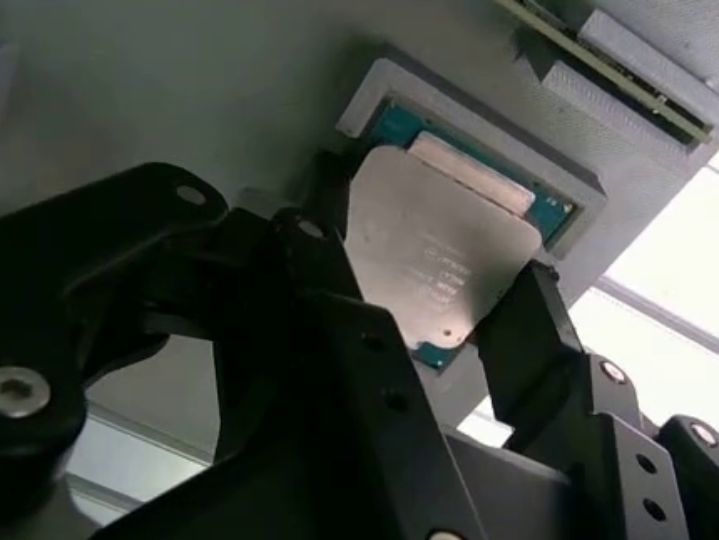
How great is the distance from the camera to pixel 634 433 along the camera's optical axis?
3.98 inches

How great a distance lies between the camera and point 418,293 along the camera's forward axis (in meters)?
0.154

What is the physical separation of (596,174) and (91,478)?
190 mm

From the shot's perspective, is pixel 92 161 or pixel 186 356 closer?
pixel 92 161

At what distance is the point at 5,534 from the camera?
2.41 inches

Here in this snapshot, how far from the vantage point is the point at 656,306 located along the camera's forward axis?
0.173m

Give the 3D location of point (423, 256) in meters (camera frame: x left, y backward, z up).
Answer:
(-0.015, -0.149, 0.003)

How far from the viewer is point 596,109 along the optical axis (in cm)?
11.8

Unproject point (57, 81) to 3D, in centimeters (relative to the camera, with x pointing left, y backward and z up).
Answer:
(6.7, -14.8, 4.2)

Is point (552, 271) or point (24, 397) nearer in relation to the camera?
point (24, 397)

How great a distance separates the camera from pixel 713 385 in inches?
7.29

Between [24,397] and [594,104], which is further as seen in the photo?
[594,104]

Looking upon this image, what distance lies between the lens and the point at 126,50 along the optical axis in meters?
0.143

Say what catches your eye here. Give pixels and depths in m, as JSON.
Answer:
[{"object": "grey fixture", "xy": [186, 24], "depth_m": 0.139}, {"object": "cpu", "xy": [435, 249], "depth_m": 0.148}, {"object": "long thin green memory stick", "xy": [519, 9], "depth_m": 0.109}]

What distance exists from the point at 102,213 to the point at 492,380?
0.294ft

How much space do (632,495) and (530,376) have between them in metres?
0.049

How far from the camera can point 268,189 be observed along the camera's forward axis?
15.8 centimetres

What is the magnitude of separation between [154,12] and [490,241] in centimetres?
8.6
